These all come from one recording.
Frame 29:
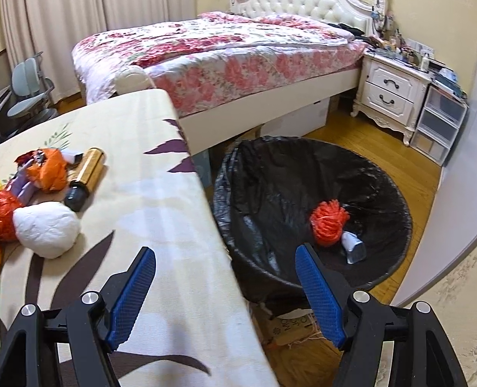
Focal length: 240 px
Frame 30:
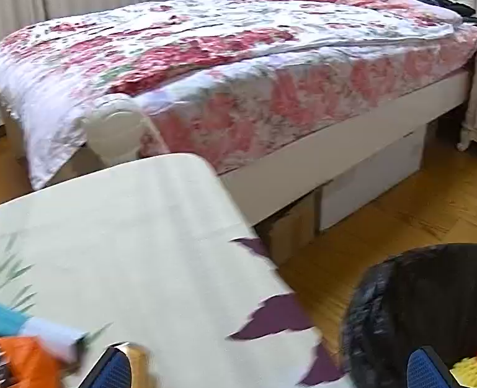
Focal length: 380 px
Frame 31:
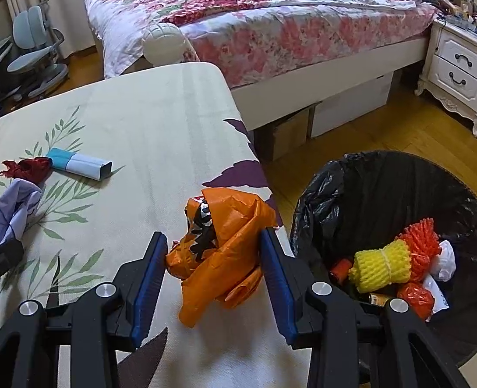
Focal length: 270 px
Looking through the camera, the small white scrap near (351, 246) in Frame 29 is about 297 mm away.
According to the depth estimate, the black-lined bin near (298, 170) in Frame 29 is 385 mm from the camera.
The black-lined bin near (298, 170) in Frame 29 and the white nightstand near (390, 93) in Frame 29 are 1514 mm apart.
